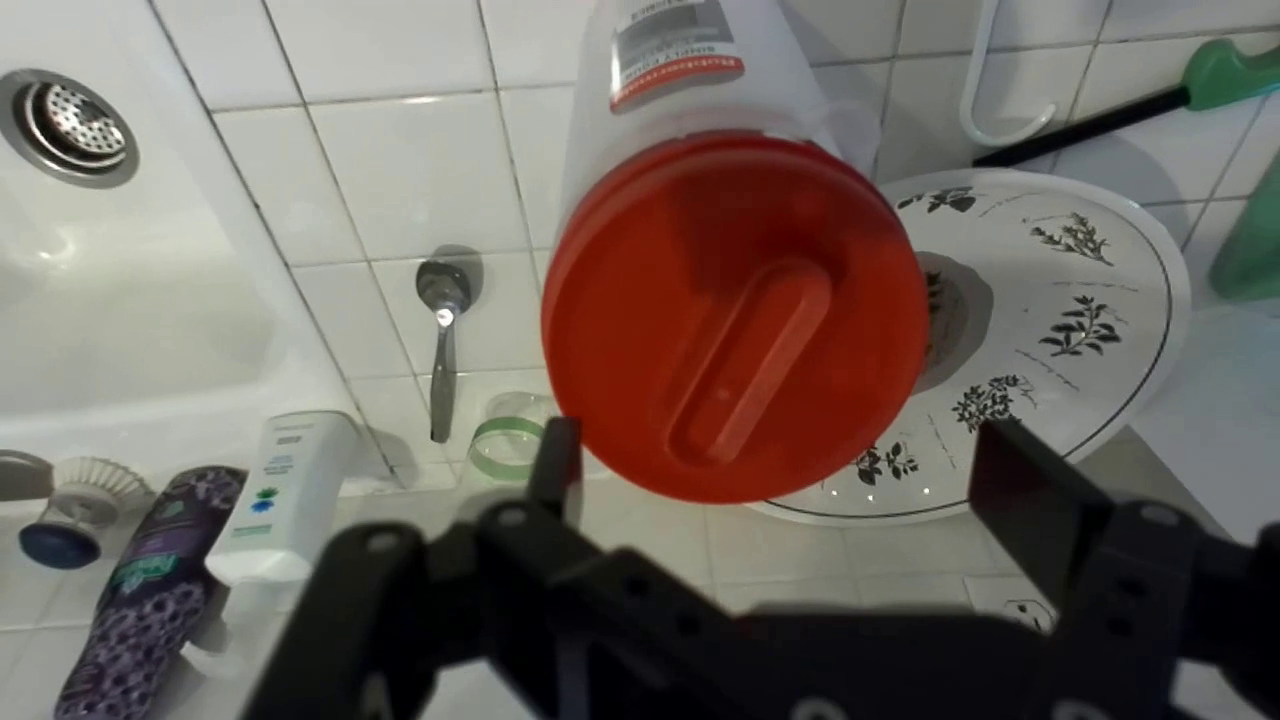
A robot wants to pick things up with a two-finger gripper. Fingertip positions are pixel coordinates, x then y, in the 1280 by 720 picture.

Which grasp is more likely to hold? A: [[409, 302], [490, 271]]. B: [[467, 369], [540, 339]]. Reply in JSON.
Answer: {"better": "A", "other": "misses"}

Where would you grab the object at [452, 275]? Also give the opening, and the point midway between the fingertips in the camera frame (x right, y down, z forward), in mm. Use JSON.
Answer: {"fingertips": [[425, 329], [468, 332]], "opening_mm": 31, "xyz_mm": [-144, -22, 540]}

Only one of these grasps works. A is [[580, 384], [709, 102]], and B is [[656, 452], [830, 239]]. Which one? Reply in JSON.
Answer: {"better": "B", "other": "misses"}

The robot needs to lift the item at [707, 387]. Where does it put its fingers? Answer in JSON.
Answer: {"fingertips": [[668, 465], [821, 223]]}

